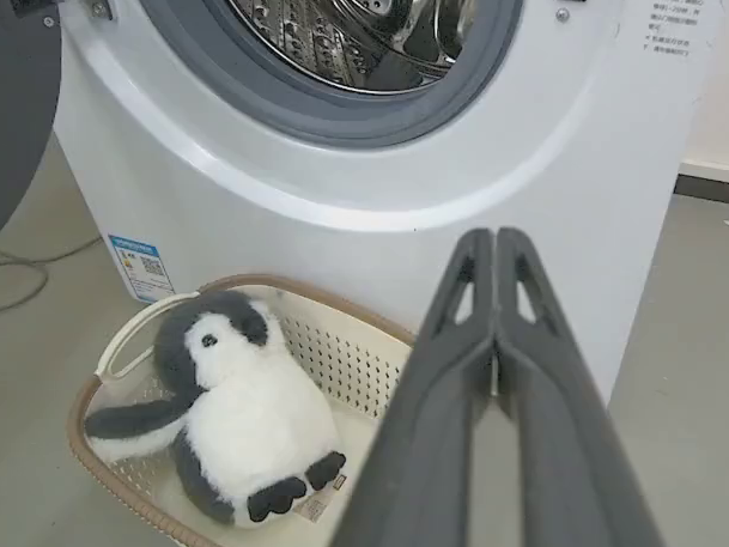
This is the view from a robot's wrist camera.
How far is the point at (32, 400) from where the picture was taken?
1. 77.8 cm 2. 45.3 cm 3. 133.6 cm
1.
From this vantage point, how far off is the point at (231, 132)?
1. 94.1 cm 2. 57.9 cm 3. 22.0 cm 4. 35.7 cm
2.
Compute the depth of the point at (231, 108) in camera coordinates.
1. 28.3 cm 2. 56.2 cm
2.
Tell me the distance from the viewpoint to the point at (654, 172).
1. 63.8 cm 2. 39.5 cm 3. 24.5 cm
2.
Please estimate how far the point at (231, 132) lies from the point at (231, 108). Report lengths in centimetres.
2.6 cm
